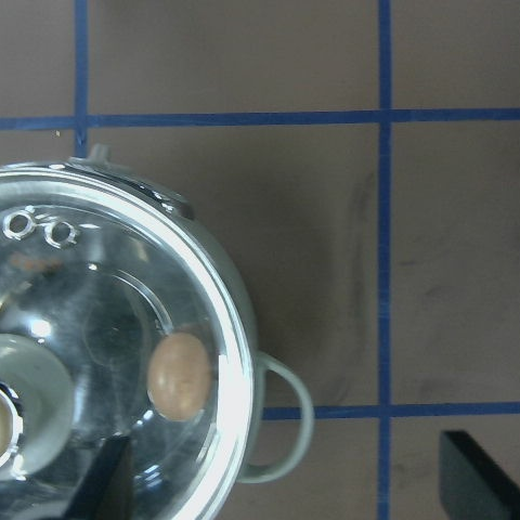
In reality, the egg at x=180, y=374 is 1.5 inches wide.
